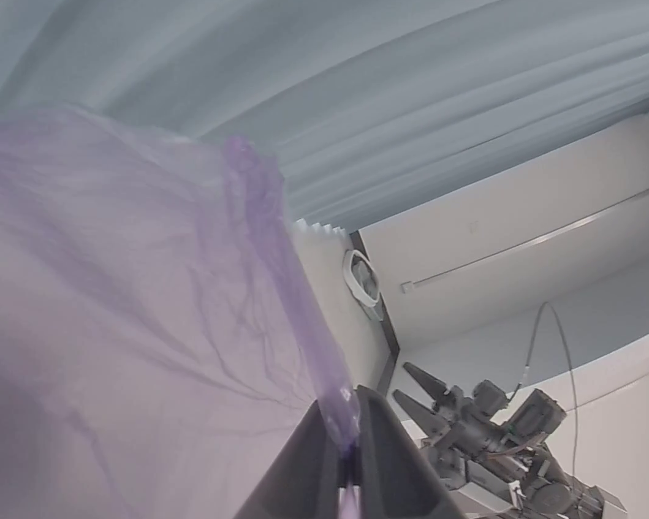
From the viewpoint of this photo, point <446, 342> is 2.36 m away.
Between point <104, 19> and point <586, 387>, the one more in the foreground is point <104, 19>.
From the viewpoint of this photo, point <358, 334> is 1.93 m away.
